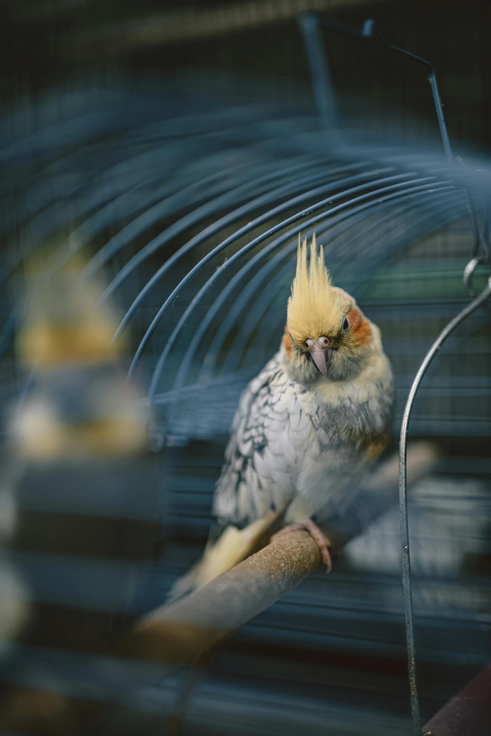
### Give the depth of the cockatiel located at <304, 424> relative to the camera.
27.5 cm.

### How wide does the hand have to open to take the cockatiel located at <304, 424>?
6.0 cm.

